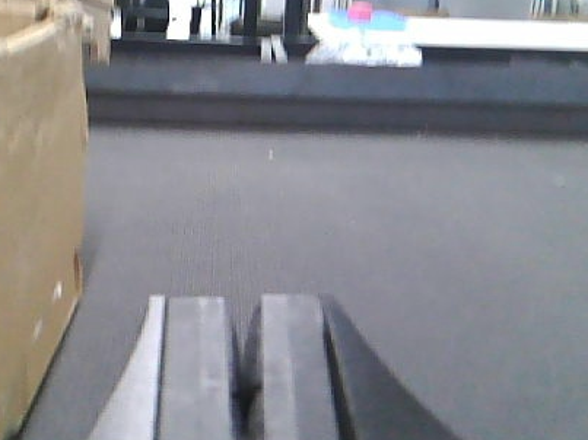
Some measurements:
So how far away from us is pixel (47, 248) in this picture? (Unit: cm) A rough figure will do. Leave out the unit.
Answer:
40
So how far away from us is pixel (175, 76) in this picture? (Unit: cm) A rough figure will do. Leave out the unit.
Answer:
95
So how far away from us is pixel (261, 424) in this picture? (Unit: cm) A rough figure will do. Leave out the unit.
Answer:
9
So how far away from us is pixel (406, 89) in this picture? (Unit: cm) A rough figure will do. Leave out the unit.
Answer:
101
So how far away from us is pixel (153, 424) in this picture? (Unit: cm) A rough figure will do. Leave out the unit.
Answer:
8
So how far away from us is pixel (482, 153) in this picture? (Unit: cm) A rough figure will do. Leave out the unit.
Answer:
90
